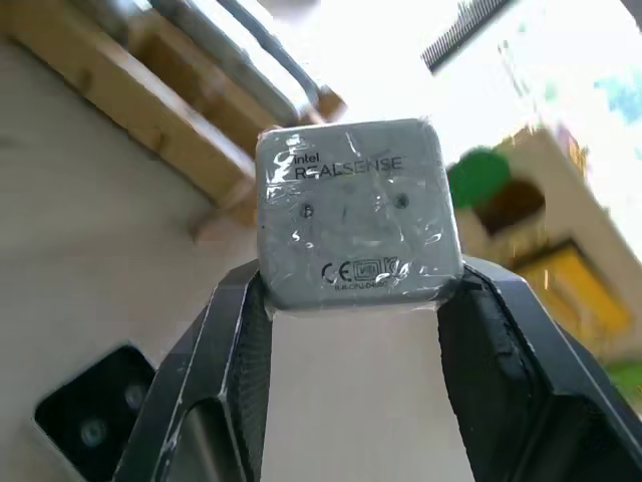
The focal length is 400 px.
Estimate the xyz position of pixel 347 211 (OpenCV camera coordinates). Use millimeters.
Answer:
(7, -7, 87)

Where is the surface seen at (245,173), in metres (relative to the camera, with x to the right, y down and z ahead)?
(-0.040, -0.039, 0.221)

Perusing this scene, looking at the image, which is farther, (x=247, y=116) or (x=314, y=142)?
(x=247, y=116)

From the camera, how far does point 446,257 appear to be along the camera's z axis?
3.28 inches

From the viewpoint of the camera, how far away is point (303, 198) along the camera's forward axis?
0.089m

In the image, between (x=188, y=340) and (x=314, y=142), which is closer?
(x=188, y=340)

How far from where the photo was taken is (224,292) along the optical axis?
0.251ft

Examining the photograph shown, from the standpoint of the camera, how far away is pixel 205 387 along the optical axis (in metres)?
0.058

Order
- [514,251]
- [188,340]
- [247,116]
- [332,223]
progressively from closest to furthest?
1. [188,340]
2. [332,223]
3. [247,116]
4. [514,251]

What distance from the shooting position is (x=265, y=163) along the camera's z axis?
0.302ft

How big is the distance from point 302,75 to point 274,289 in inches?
8.90

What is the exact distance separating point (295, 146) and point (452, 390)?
6.3 centimetres

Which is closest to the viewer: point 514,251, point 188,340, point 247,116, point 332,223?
point 188,340

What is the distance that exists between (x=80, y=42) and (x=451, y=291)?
217 mm

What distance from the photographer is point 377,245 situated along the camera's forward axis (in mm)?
85

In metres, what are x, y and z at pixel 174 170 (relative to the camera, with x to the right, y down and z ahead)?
(-0.084, -0.042, 0.231)

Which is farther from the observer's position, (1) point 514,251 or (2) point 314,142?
(1) point 514,251

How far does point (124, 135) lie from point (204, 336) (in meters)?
0.196

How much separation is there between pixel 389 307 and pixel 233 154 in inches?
6.40

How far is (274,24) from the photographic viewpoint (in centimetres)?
27.1

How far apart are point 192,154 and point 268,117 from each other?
54 millimetres

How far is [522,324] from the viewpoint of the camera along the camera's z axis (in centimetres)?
6.4

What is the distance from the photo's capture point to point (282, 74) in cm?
25.0
